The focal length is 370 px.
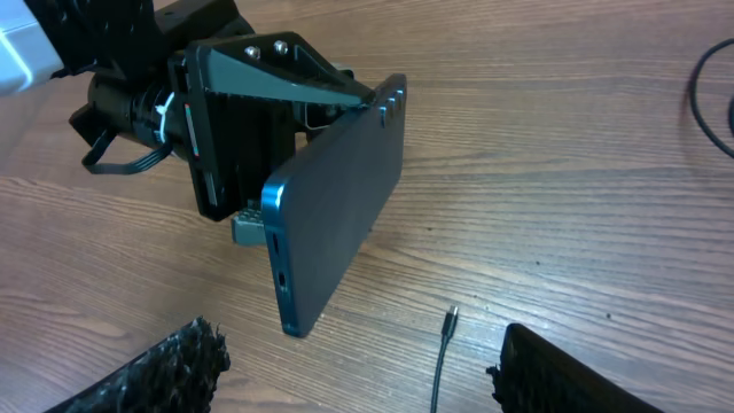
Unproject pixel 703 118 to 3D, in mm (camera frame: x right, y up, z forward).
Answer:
(312, 79, 339)

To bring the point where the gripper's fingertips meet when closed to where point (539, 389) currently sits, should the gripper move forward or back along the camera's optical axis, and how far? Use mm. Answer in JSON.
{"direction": "back", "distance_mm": 19}

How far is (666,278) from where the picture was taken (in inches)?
11.82

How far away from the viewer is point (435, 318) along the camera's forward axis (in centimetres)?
34.4

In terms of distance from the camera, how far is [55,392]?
1.461 feet

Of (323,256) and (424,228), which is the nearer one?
(323,256)

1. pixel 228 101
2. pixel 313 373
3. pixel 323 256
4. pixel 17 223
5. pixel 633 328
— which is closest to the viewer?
pixel 323 256

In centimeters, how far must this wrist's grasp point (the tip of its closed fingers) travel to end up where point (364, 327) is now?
27.9

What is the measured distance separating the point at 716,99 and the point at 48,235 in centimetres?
85.0

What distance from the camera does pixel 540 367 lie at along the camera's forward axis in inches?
2.96

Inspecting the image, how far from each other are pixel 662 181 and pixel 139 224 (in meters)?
0.606

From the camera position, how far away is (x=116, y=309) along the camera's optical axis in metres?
0.466

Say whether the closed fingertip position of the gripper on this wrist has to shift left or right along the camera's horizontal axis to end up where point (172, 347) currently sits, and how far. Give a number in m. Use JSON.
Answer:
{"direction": "left", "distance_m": 0.038}

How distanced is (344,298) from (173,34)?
0.269 m

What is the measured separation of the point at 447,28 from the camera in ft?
1.565

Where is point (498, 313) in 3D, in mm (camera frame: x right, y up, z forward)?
(119, -96, 329)

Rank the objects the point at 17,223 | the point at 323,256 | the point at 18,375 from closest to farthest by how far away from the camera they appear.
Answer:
the point at 323,256
the point at 18,375
the point at 17,223

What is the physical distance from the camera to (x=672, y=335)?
285 mm

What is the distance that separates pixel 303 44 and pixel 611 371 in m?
0.326

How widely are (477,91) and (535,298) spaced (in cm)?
23.6

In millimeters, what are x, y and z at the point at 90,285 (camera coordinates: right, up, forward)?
(-369, -108, 496)

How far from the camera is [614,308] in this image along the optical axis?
30.3 centimetres

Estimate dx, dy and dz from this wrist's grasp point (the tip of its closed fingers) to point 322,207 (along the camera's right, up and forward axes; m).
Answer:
(-0.016, 0.034, 0.055)

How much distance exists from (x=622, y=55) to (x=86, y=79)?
86.9 cm

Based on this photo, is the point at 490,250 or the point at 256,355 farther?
the point at 256,355

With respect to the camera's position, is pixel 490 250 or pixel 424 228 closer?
pixel 490 250

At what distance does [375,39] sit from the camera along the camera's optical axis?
1.670 ft
